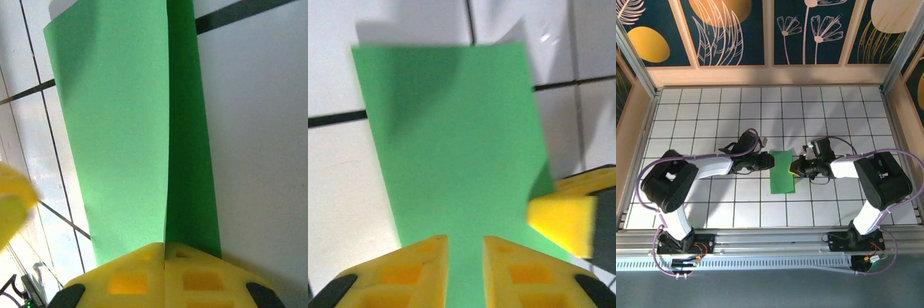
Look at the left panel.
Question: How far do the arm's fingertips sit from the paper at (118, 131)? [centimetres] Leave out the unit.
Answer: 5.2

